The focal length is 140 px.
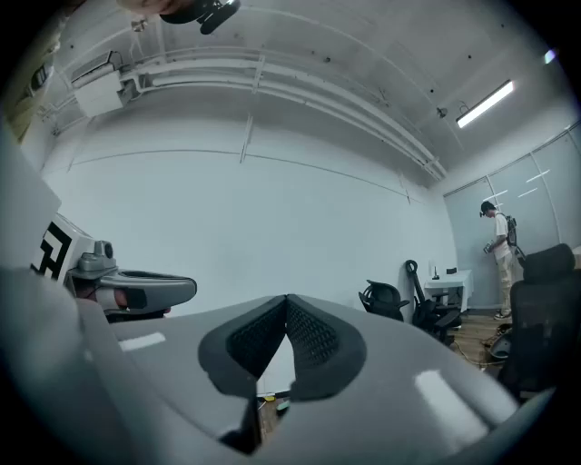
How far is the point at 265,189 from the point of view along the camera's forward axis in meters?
1.153

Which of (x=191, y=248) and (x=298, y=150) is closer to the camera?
(x=191, y=248)

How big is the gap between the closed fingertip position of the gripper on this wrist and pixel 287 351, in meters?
1.232

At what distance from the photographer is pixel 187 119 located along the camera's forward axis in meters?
1.093

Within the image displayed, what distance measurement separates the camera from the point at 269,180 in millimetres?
1184

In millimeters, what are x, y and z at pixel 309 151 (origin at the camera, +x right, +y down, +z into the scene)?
(216, -874, 1405)

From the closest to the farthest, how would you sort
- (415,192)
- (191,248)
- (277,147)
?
(191,248) < (277,147) < (415,192)

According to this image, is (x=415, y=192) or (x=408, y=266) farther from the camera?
(x=415, y=192)

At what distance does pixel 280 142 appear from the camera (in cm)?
132.9

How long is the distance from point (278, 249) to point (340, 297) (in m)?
0.717

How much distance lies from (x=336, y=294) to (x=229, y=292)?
0.885 m

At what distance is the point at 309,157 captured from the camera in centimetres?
137.8

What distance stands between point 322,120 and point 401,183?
1625 millimetres

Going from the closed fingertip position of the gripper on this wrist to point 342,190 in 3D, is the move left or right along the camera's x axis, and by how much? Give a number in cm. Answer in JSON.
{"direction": "right", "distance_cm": 57.9}

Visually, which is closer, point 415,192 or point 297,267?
point 297,267

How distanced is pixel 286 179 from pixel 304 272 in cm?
83.9

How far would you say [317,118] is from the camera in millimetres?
1623

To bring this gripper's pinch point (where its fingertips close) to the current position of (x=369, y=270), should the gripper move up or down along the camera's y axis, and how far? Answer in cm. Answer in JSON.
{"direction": "down", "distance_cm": 36.5}

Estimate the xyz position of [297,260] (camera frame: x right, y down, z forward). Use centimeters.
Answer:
(6.0, 24.8, 108.3)

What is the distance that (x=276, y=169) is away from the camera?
4.038ft

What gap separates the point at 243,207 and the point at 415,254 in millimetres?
2308

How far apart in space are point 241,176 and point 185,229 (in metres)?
0.632

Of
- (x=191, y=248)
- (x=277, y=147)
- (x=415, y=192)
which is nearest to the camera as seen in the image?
(x=191, y=248)

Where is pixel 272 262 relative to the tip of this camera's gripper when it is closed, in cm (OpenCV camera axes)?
(-12.3, 19.7, 92.3)

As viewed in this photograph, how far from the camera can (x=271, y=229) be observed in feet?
3.562

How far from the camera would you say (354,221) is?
1.344 meters

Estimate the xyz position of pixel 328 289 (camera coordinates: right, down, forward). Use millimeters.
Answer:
(330, 516, 1104)
